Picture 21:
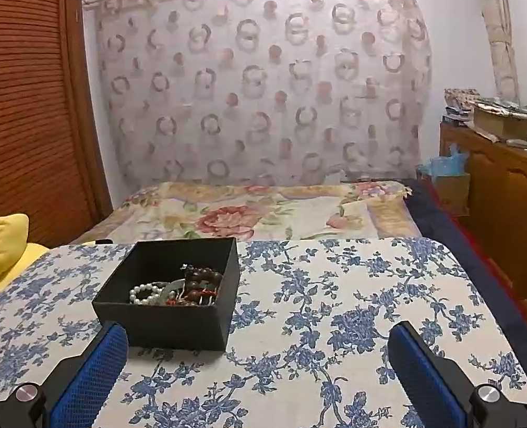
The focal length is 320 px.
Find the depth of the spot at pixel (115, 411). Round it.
21 cm.
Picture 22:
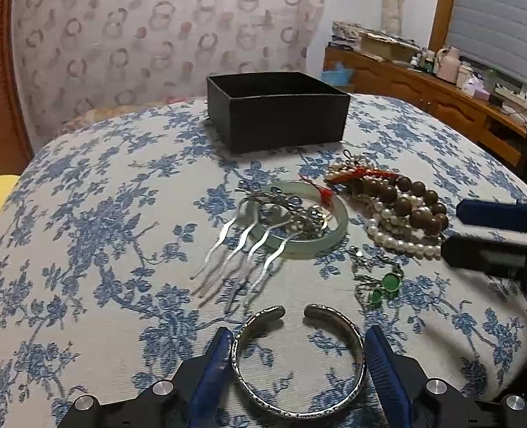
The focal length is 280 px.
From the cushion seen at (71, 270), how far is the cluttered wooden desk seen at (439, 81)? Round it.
183 cm.
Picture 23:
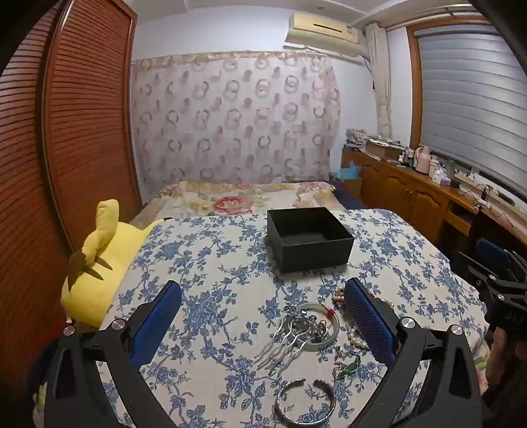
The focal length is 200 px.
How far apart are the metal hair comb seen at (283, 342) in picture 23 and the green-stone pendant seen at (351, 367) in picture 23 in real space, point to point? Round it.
9 cm.
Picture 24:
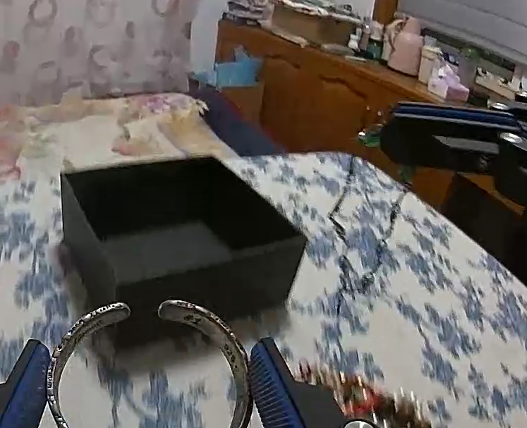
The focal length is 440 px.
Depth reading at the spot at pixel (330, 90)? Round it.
175 cm.
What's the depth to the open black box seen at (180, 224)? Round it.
36 cm.
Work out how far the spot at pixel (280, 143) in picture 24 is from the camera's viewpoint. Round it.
205 cm.
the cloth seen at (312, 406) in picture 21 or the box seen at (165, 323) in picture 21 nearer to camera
The cloth.
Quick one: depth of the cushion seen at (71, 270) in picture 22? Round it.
16 cm.
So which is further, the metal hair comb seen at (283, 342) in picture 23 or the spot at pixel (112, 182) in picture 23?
The spot at pixel (112, 182) in picture 23.
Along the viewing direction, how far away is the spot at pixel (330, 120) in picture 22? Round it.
28 cm.
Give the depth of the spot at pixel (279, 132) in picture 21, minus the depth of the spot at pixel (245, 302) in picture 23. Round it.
186 cm.
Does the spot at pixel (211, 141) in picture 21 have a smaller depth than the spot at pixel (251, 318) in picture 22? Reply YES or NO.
NO.
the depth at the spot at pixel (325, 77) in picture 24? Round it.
175 cm.
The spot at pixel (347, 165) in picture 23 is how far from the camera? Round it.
219 cm.
